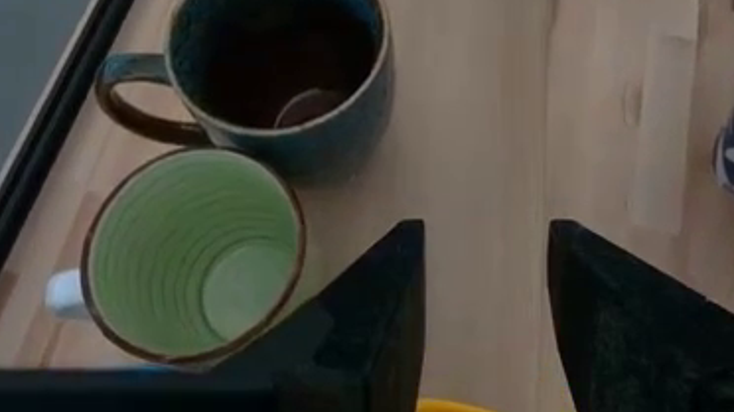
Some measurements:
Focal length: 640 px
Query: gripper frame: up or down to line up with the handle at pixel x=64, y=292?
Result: Down.
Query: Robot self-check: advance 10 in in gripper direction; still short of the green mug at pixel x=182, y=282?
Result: No.
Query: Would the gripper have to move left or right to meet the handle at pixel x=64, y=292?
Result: Left.
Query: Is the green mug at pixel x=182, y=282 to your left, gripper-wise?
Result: Yes.
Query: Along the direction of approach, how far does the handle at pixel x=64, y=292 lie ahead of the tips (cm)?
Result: 12.5 cm.
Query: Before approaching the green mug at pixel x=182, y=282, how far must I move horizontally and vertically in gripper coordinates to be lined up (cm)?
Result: 12.5 cm to the left and 10.0 cm down.
